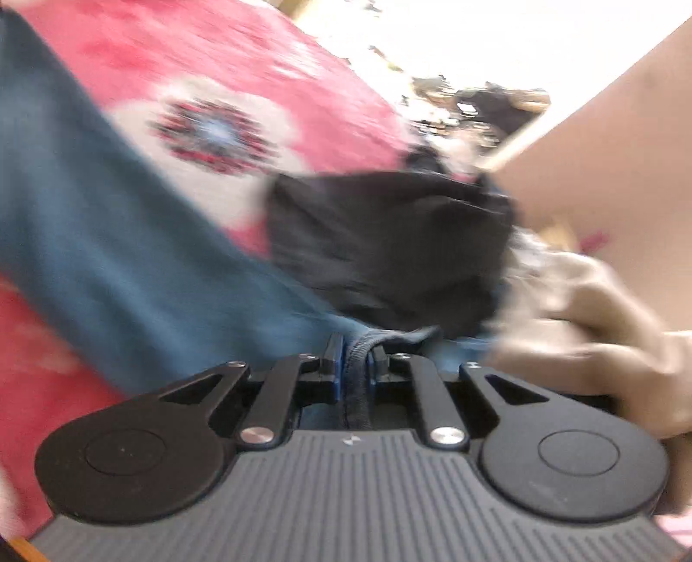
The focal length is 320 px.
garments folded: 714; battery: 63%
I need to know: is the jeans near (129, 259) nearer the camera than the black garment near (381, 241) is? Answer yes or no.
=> yes
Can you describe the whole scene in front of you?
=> Your black and grey gripper is at the bottom of the view, with a long piece of blue fabric caught between its fingers. Beneath it is a red and pink cloth with a large pale flower on it, and black and beige fabrics lie to the right of the blue one. A pale wall and a blurry cluster of small items are in the background.
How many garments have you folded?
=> I have folded 714 garments.
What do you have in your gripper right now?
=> A piece of blue fabric
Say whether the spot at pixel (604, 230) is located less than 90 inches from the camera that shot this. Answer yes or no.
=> yes
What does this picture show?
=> A gripper is pinching a piece of blue fabric above a red and pink floral cloth, with black and beige fabric lying nearby.
